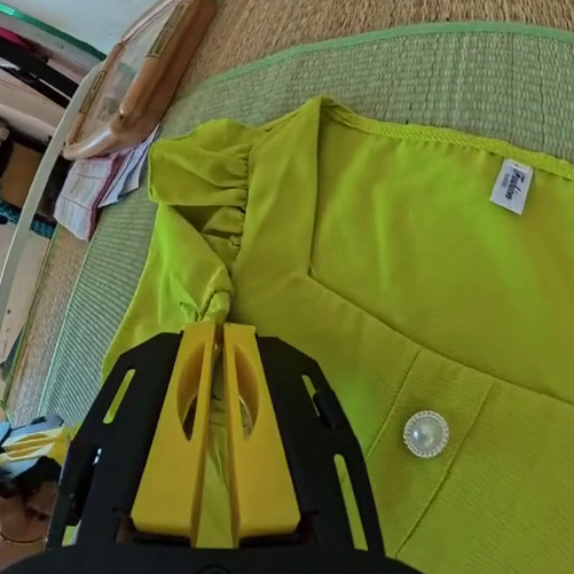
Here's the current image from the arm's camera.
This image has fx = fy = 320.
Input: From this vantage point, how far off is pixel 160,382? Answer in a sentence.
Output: The range from the camera to pixel 160,382 is 8.2 centimetres.
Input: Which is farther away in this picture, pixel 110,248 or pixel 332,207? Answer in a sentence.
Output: Between pixel 110,248 and pixel 332,207, the object deeper in the scene is pixel 110,248.
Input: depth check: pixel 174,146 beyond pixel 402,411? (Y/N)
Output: Y
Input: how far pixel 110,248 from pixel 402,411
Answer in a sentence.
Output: Measured point to point, pixel 110,248 and pixel 402,411 are 43.1 centimetres apart.
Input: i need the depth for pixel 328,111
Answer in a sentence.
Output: Pixel 328,111 is at a depth of 22.3 centimetres.
